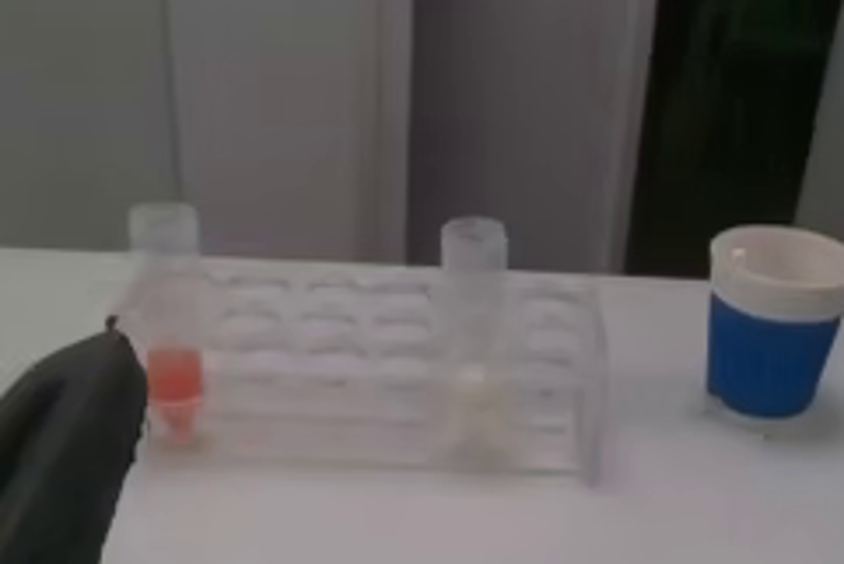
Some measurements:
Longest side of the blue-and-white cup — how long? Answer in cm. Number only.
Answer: 10.1
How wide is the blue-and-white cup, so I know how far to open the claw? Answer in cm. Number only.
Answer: 6.4
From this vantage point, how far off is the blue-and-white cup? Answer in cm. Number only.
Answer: 60.8
